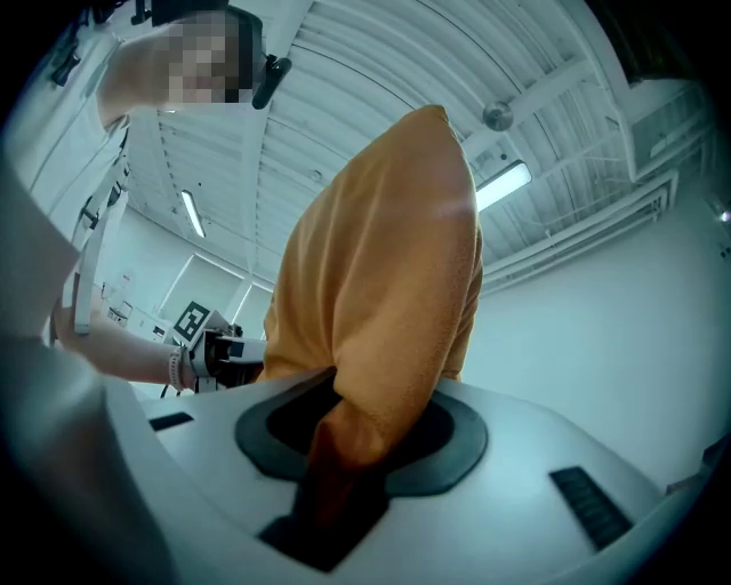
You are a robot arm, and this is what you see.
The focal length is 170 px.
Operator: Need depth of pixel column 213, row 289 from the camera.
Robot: About 3.38 meters.
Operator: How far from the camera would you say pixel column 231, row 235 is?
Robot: About 2.83 meters.
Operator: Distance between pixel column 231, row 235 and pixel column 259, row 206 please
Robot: About 1.30 meters.
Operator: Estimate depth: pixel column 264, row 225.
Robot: About 2.50 meters.
